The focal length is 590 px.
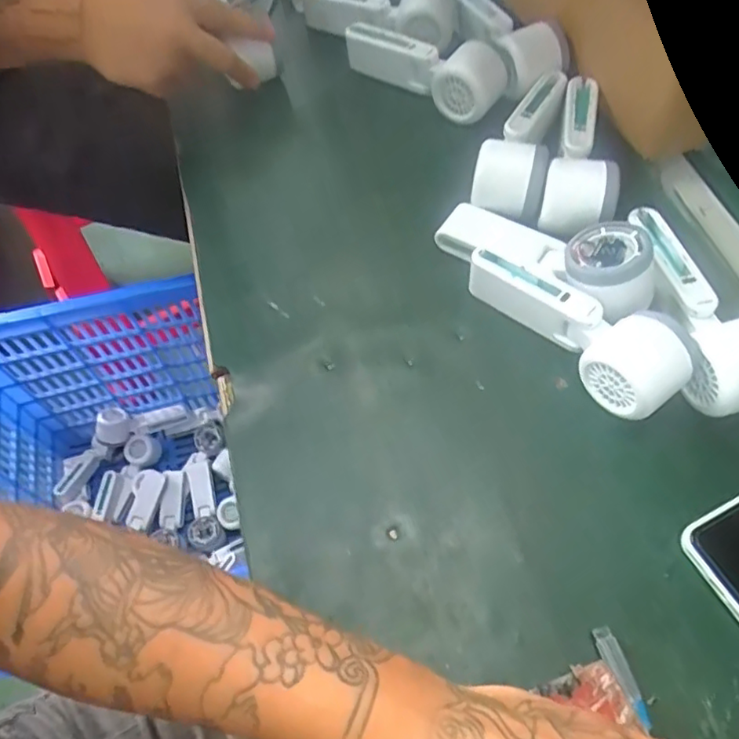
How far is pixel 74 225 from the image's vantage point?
135.2 cm

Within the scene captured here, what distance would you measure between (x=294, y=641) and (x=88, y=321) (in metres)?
0.765

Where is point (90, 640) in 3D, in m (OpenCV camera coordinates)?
(-0.129, 0.125, 0.273)

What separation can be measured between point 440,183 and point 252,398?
0.328 meters

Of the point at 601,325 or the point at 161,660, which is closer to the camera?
the point at 161,660

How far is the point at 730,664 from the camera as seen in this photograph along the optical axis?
1.109 ft

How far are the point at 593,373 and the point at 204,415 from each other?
911 millimetres

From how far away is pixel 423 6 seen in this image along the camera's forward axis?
1.976ft

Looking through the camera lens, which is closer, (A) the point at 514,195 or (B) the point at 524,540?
(B) the point at 524,540

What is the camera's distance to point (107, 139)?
0.653 m

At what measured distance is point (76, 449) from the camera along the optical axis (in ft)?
3.951

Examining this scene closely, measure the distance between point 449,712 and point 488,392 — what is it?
22.3 cm

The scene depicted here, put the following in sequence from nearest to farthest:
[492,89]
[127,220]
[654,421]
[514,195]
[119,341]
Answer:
[654,421] < [514,195] < [492,89] < [127,220] < [119,341]

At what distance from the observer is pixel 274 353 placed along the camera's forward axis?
0.447m

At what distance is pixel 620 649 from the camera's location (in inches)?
13.34

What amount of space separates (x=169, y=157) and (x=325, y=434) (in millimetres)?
466

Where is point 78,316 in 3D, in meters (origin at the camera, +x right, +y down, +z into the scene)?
(-0.435, -0.079, 0.884)

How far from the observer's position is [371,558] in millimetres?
377

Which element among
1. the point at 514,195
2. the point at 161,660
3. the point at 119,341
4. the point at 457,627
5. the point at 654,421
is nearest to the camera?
the point at 161,660

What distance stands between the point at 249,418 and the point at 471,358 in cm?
16.9

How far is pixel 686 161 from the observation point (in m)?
0.524

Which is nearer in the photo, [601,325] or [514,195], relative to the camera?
[601,325]

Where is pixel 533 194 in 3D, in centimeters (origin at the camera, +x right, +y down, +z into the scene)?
(12.9, -13.8, 46.6)
